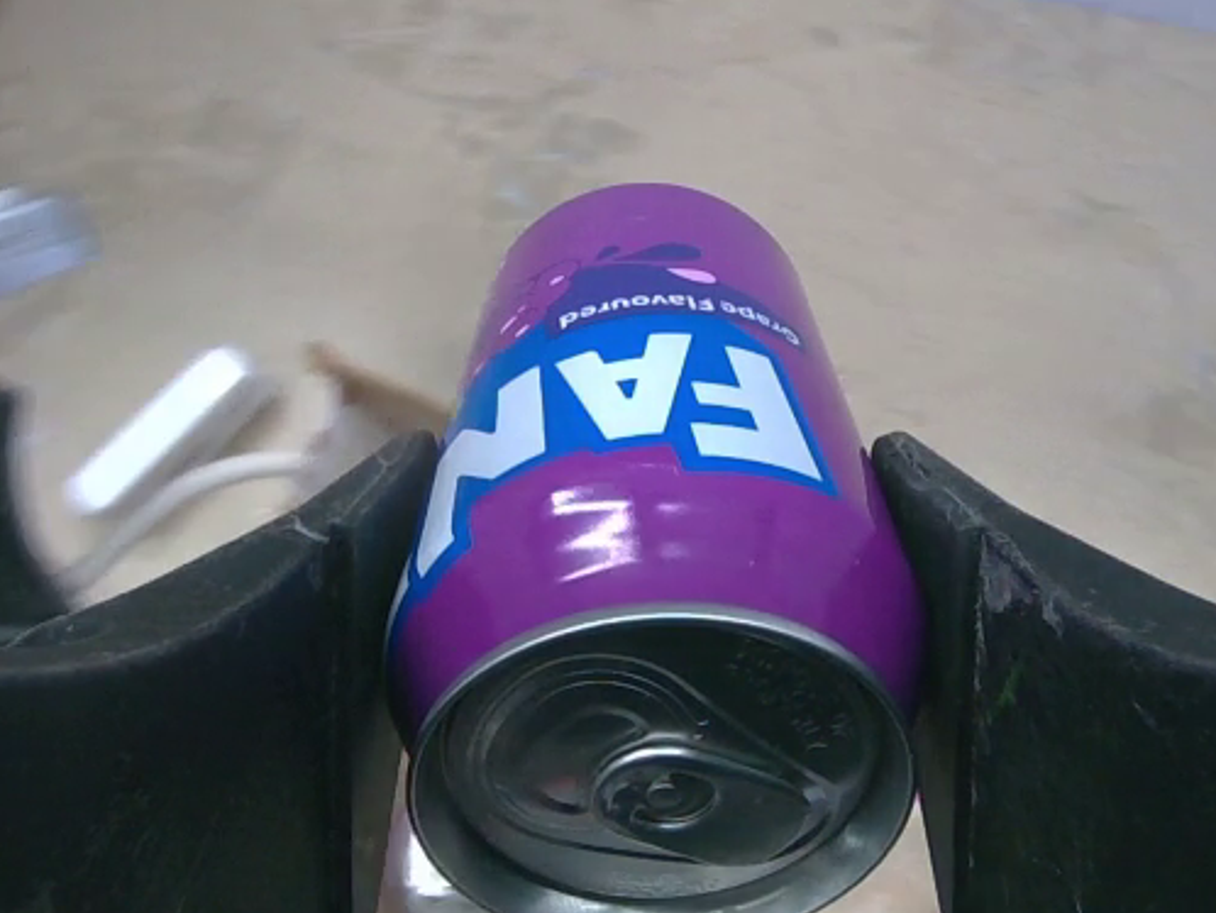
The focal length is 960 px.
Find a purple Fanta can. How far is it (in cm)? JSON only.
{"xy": [655, 638], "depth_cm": 9.3}
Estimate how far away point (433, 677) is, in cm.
9.9
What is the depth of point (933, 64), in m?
0.638
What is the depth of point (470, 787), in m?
0.101
